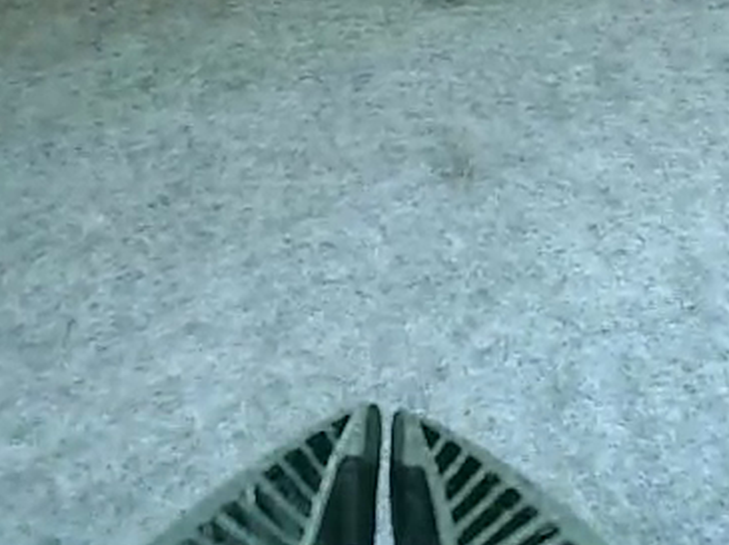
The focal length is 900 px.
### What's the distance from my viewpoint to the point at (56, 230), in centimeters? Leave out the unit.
27.3

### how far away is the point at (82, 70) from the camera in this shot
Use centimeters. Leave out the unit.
32.8

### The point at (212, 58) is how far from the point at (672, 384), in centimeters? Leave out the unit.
20.1

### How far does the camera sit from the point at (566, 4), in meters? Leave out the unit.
0.357

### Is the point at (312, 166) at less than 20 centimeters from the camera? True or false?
False

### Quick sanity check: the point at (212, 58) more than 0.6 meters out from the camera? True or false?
False

